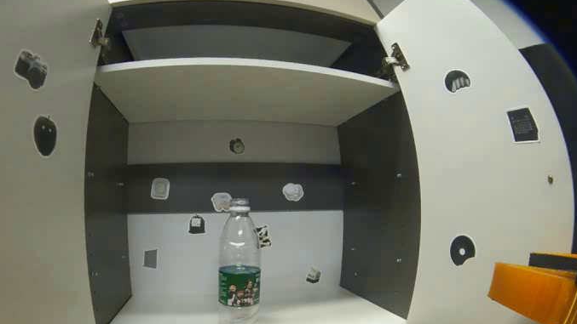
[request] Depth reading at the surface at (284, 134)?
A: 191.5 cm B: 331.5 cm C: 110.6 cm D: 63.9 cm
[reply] D
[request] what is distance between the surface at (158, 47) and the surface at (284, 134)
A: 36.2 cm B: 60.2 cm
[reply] A
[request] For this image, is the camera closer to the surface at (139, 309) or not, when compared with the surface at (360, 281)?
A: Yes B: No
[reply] A
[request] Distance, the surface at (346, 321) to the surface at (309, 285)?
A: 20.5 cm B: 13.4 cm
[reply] A
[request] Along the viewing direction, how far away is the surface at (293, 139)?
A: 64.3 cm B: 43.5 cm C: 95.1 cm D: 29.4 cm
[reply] A
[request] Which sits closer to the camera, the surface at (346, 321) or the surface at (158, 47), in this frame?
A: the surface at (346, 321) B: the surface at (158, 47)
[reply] A
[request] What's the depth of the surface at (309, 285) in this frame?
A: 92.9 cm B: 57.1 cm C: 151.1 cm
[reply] B
